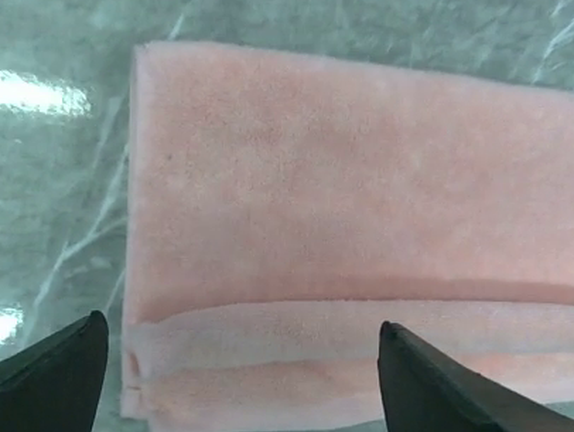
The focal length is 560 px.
Measured in 3D, the distance from the point at (61, 74) to the point at (164, 53) is 4.7 cm.
Measured in 3D, the distance from the point at (472, 40) to the point at (412, 112) is 6.2 cm.
Measured in 3D, the distance from the point at (453, 217) to the point at (147, 148) is 16.2 cm.
The distance from the camera to the point at (352, 156) is 28.5 cm.
The camera's distance to the point at (453, 217) comes out to 29.9 cm.
From the viewpoint of this photo, the point at (61, 74) is 24.9 cm away.
Looking through the camera, the point at (164, 53) is about 26.1 cm away.
The distance from the camera to the point at (147, 148) is 26.3 cm.
